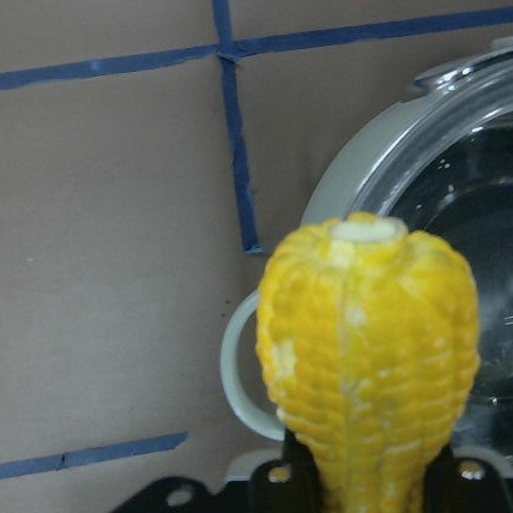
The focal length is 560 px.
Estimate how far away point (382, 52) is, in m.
0.345
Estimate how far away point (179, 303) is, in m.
0.353
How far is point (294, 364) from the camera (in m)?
0.117
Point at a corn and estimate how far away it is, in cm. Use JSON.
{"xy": [368, 326], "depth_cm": 11.2}
